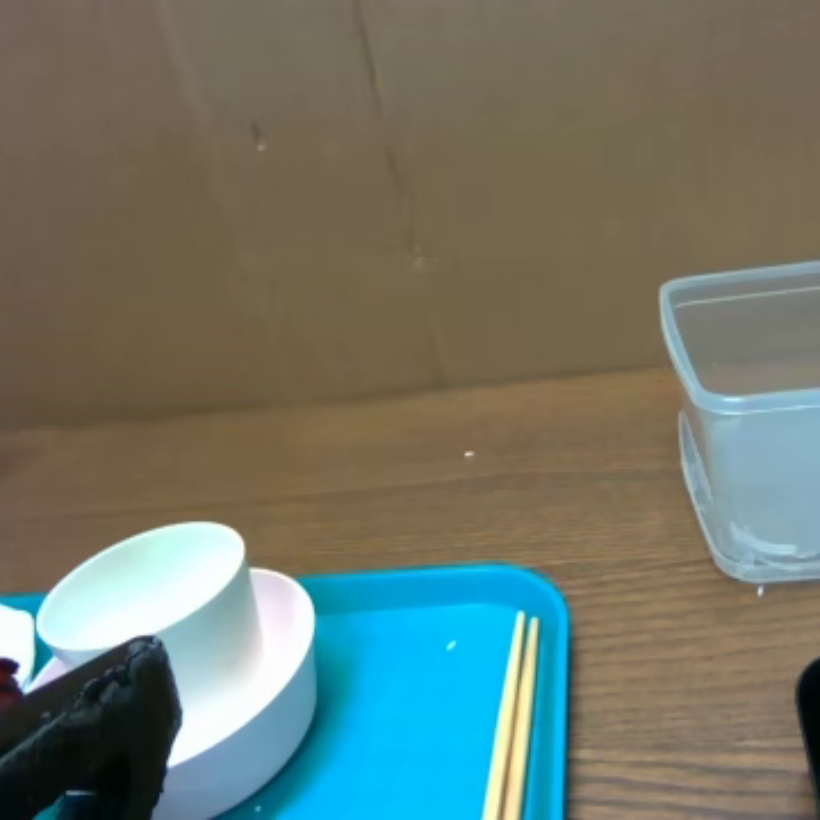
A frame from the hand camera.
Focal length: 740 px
Carrying the cup seen at (162, 588) to the teal tray seen at (390, 761) means a horizontal move to the right in the frame.
Looking at the image, the teal tray seen at (390, 761) is positioned relative to the cup seen at (162, 588) in this vertical direction: down.
